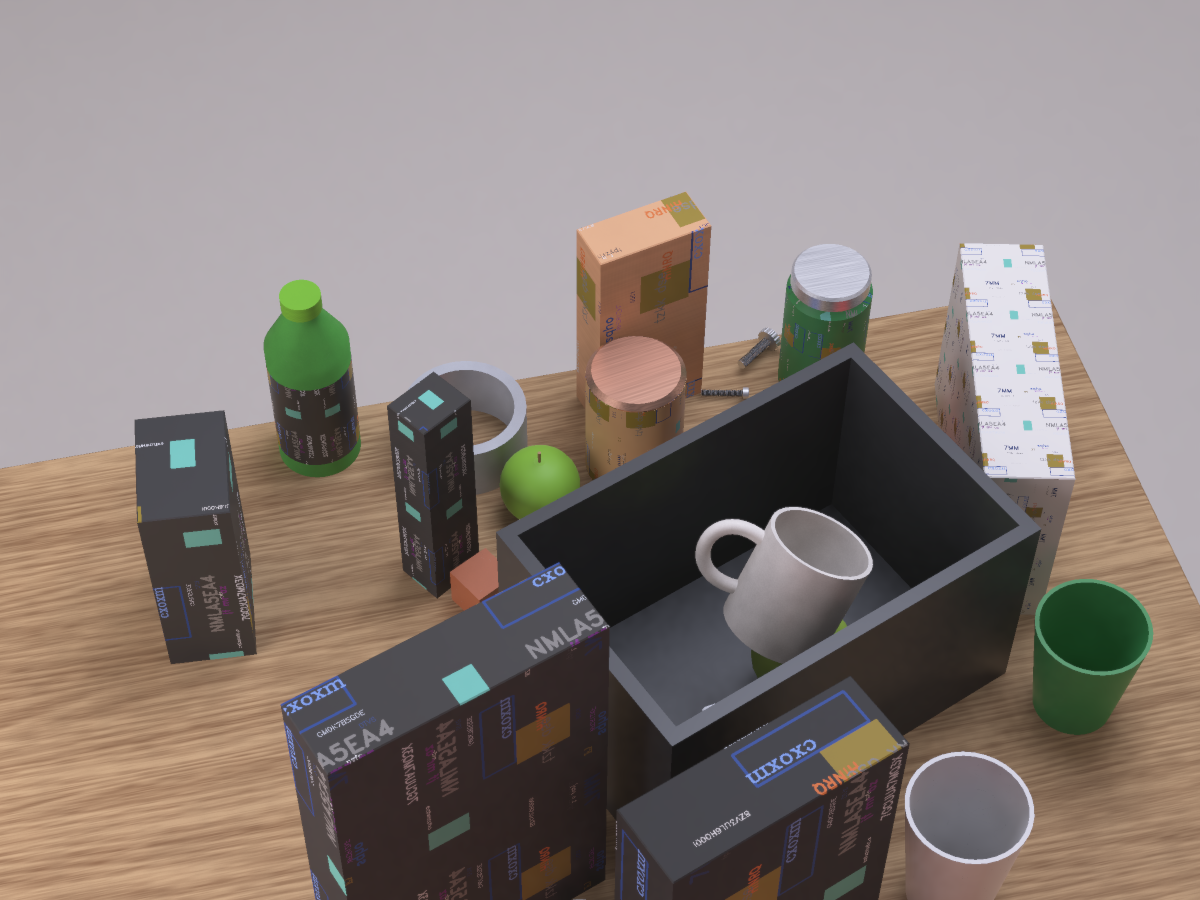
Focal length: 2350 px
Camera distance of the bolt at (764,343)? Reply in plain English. Maybe 1.87 m.
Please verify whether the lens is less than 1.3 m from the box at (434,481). no
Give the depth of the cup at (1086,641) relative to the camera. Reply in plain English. About 1.66 m from the camera.
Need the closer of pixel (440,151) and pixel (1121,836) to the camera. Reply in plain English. That's pixel (1121,836).
